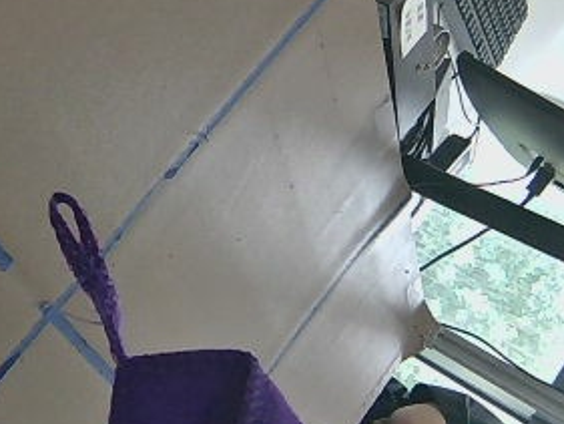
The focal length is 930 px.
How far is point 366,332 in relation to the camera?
125.5cm

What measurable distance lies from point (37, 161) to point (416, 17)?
22.45 inches

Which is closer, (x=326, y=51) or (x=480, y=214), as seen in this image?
(x=326, y=51)

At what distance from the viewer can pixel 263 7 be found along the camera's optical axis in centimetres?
70.1

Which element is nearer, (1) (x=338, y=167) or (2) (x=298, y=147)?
(2) (x=298, y=147)

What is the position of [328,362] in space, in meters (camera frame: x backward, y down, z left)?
(-1.186, 0.185, -0.055)

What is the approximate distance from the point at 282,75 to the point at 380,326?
59.6 centimetres

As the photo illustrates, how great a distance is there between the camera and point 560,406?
141.7cm

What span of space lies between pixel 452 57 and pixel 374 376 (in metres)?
0.464

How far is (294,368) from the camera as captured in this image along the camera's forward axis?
3.601ft

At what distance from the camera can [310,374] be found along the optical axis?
3.778ft

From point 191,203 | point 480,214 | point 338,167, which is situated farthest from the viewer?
point 480,214

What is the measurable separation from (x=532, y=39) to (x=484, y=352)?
53.7cm

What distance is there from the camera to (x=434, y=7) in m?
1.054

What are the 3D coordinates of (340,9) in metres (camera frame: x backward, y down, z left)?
(-0.798, -0.174, -0.050)

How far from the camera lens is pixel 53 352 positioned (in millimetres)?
686

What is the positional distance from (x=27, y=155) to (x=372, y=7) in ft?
1.312

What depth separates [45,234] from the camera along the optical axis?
612mm

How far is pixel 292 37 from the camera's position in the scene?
2.490ft

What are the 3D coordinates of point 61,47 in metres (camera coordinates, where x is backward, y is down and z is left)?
(-0.542, -0.098, 0.131)

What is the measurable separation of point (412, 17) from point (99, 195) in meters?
0.499

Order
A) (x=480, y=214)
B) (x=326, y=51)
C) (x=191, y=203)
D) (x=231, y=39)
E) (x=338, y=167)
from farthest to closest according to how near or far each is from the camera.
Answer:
(x=480, y=214) > (x=338, y=167) > (x=326, y=51) > (x=191, y=203) > (x=231, y=39)
